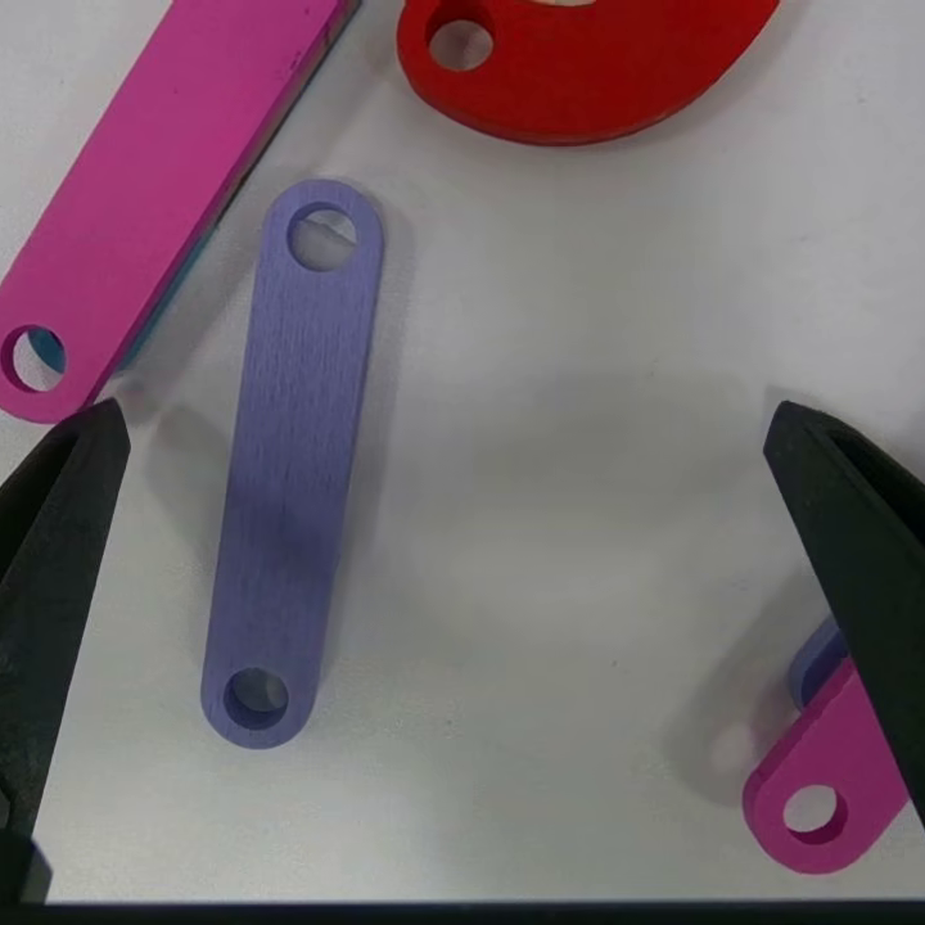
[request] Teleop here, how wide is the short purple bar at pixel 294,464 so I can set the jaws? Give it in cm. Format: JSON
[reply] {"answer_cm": 1.9}
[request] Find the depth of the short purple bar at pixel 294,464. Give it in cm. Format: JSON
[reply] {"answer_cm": 12.6}
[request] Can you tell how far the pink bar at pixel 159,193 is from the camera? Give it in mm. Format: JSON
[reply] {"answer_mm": 118}
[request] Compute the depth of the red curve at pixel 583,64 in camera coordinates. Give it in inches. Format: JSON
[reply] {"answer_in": 4.7}
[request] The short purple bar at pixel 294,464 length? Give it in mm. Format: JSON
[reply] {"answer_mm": 88}
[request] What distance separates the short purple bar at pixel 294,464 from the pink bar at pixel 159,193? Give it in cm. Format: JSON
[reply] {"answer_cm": 4.4}
